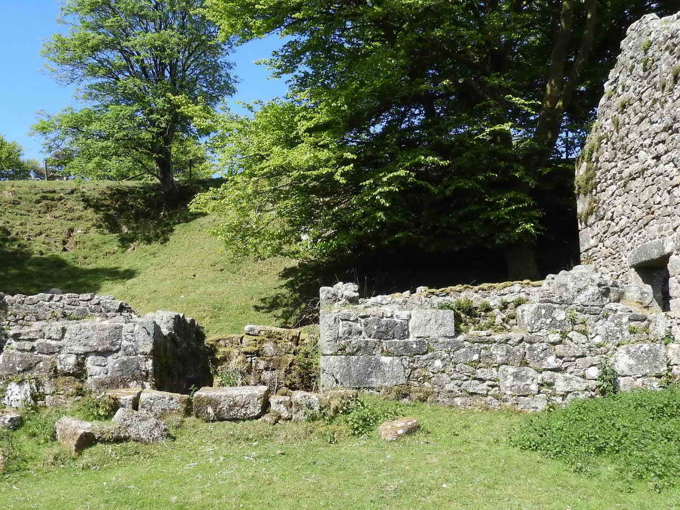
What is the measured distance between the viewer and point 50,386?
779cm

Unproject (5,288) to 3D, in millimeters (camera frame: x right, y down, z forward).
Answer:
(-12495, 1236, 20614)

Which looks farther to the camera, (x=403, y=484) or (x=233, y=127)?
(x=233, y=127)

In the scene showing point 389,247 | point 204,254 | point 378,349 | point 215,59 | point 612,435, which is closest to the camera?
point 612,435

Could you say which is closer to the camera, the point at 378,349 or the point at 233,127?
the point at 378,349

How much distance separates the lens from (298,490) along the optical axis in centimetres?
546

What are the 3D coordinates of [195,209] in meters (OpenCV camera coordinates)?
(-4.82, -1.50, 18.49)

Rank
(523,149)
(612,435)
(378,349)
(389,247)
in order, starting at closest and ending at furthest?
(612,435)
(378,349)
(523,149)
(389,247)

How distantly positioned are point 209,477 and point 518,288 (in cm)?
753

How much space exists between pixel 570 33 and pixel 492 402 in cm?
1181

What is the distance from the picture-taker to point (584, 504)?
5.09 metres

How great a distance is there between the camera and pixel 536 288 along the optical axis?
1057 centimetres

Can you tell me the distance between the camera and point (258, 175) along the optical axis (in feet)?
53.6

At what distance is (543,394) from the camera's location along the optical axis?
804cm

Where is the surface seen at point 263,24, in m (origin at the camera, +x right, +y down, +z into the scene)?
(-2.22, -6.68, 16.16)

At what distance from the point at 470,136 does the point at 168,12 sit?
19675 mm

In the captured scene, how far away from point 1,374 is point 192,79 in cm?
2302

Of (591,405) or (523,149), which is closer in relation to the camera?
(591,405)

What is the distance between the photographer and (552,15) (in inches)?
685

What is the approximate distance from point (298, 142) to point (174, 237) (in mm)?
11544

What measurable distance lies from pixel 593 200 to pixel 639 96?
113 inches

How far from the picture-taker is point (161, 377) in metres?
8.39

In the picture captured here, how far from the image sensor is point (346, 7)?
16.6 metres
